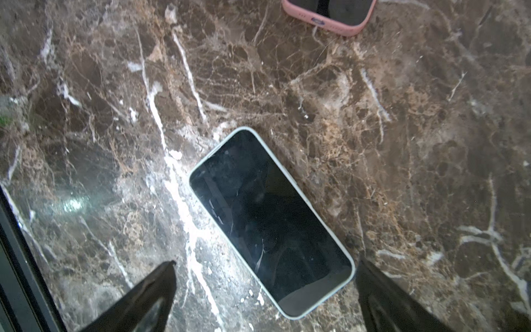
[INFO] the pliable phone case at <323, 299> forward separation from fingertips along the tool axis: 3.0 centimetres
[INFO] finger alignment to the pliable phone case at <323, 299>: right: 5.0 centimetres, down: 7.7 centimetres
